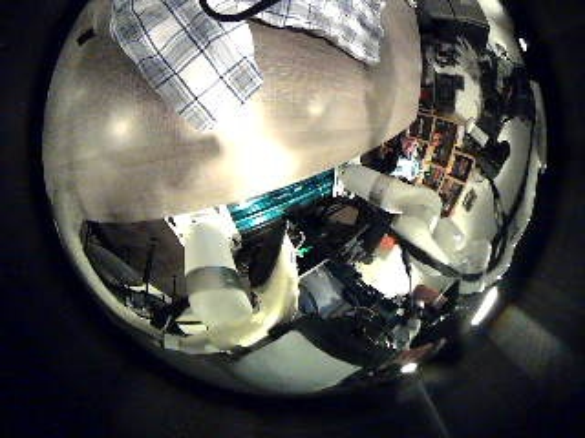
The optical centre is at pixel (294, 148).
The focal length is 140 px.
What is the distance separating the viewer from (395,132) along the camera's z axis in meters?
0.44

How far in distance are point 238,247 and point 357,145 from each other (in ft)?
1.34

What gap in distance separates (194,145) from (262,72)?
0.12 meters

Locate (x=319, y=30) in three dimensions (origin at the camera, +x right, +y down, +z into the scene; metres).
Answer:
(0.032, -0.154, 0.144)

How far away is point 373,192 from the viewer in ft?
1.13

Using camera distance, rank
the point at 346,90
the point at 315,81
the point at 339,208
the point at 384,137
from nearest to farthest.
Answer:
the point at 315,81
the point at 346,90
the point at 384,137
the point at 339,208

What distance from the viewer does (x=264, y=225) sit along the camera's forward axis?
0.34 metres

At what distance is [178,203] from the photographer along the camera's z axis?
5.37 inches

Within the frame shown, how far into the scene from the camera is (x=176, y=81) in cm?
8.9

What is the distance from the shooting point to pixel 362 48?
198 mm

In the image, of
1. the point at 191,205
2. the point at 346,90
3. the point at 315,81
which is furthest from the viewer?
the point at 346,90

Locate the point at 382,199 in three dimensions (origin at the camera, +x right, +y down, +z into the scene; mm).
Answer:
(236, 140, 317)

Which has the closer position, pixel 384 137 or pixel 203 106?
pixel 203 106

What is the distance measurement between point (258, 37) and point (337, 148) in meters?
0.23

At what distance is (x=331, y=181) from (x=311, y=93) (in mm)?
329

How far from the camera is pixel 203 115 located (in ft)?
0.37

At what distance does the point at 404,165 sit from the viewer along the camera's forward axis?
48.44 inches

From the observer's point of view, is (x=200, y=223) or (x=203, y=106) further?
(x=200, y=223)

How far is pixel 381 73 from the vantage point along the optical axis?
289 mm

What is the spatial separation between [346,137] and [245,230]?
337mm

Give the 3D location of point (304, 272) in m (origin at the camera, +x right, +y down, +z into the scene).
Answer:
(0.022, 0.289, 0.247)

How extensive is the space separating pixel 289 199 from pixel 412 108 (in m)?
0.68

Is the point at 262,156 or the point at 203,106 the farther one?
the point at 262,156
